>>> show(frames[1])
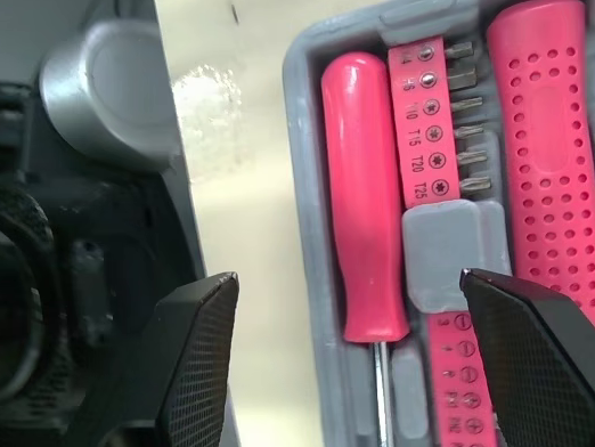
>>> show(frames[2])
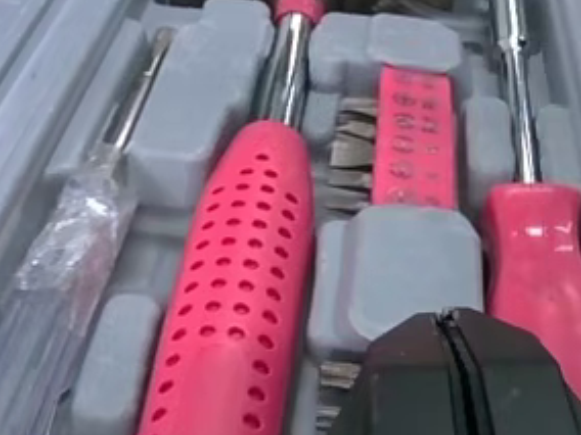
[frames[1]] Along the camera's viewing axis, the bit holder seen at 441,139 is 5.0 in out.
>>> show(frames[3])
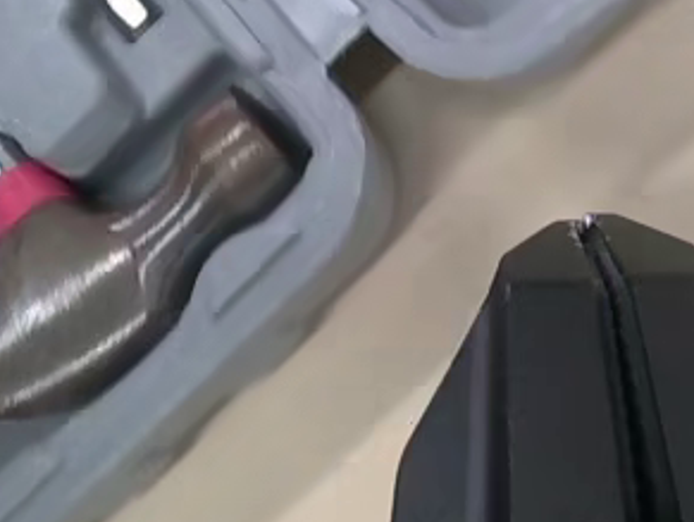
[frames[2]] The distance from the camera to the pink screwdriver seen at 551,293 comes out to 5.2 in.
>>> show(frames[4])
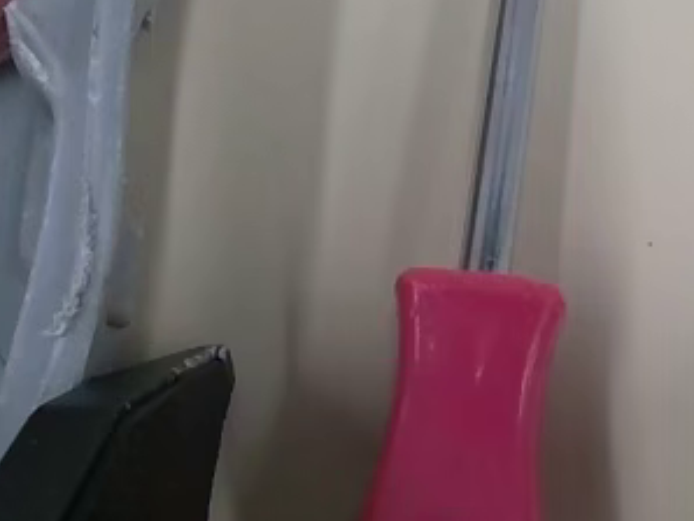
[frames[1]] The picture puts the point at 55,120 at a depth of 10.7 in.
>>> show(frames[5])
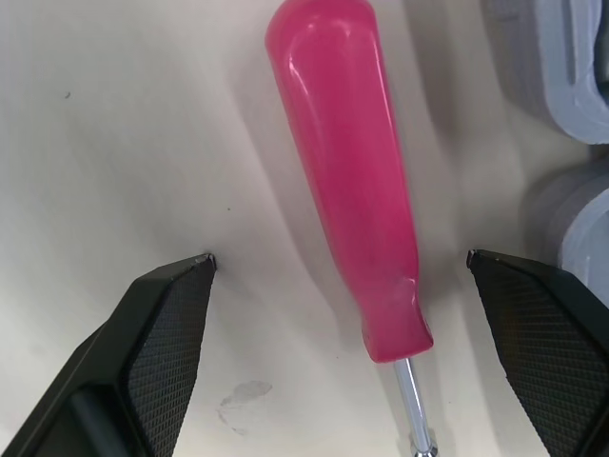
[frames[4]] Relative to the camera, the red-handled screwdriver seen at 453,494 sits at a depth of 3.4 in.
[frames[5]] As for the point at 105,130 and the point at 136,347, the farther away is the point at 105,130.
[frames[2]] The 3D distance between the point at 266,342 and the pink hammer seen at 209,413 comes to 0.7 in.
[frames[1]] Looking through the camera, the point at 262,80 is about 6.7 in away.
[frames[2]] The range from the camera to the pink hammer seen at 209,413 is 4.6 in.
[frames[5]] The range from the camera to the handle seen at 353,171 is 2.8 in.
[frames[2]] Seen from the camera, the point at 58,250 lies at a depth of 5.6 in.
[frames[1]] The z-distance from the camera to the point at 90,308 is 8.9 in.
